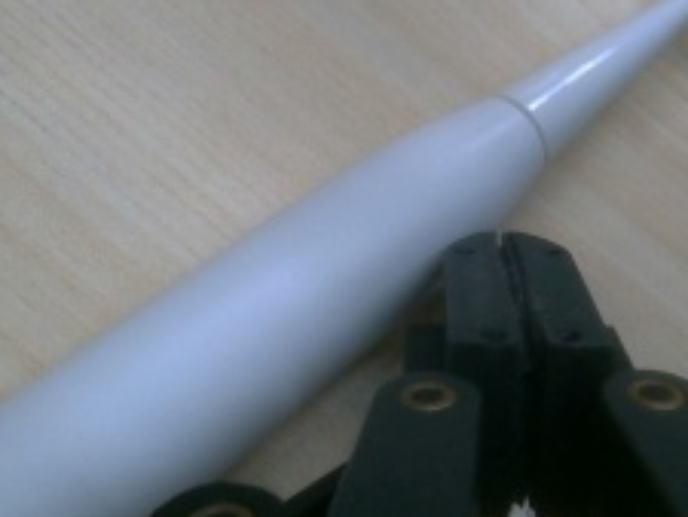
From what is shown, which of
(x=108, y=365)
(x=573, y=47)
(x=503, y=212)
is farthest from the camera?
(x=573, y=47)

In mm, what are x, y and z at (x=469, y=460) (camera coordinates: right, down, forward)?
(12, 19, 61)

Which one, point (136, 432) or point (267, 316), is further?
point (267, 316)

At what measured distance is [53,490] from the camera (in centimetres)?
7.9

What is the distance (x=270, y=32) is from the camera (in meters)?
0.134

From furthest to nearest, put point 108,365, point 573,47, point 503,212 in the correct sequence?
point 573,47 > point 503,212 > point 108,365

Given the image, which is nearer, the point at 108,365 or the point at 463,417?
the point at 463,417

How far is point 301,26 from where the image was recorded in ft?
0.444

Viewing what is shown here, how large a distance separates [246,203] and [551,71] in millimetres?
68

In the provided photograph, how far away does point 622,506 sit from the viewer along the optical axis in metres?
0.064

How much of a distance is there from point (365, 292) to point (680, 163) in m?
0.083

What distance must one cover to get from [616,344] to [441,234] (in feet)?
0.101

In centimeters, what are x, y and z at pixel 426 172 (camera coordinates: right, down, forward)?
(1.3, -1.3, 9.9)

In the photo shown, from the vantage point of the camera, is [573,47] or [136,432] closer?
[136,432]

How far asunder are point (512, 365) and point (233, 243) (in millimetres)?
61

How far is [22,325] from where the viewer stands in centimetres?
11.3

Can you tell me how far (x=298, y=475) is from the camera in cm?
10.0

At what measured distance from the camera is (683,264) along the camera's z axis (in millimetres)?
129

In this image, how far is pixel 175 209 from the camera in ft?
0.398

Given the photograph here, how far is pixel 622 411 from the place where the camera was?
0.065m

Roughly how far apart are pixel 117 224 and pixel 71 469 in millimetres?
50

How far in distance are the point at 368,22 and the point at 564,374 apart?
3.60 inches

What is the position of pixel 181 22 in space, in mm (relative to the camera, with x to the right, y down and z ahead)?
(-31, -46, 133)
